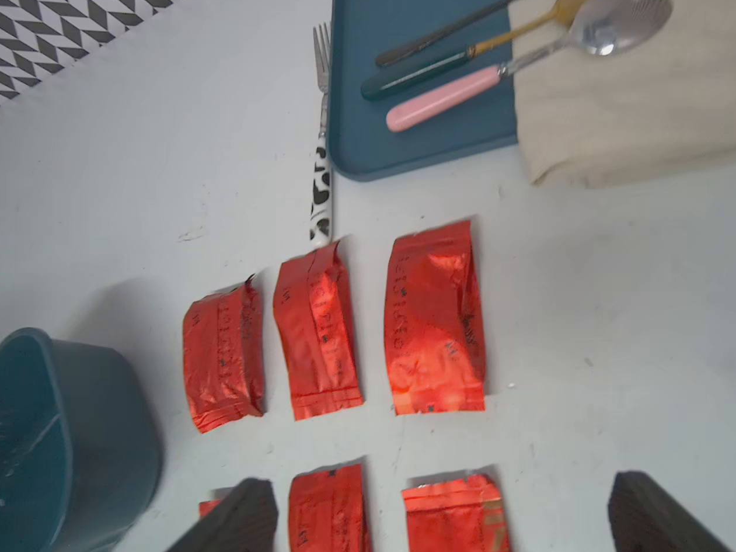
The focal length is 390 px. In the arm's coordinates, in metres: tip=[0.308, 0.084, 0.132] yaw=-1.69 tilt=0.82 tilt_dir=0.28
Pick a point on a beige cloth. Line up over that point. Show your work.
Beige cloth: pixel (678, 99)
Where the gripper would land: (510, 432)
Error right in the picture ≈ 0.096 m
Error up in the picture ≈ 0.152 m
Picture right, in the arm's axes = (cos(yaw), sin(yaw)) = (cos(-1.69), sin(-1.69)) = (-0.119, -0.993)
Picture up, in the arm's axes = (-sin(yaw), cos(yaw)) = (0.993, -0.119)
Move = error right × picture right + error up × picture up = 0.096 × (-0.119, -0.993) + 0.152 × (0.993, -0.119) = (0.140, -0.113) m
New position = tip + move = (0.308, 0.084) + (0.140, -0.113) = (0.448, -0.029) m
Length of the move = √(0.140² + (-0.113)²) = 0.180 m
Lined up before the move (within 0.02 m)? 0.180 ≥ 0.02, so no
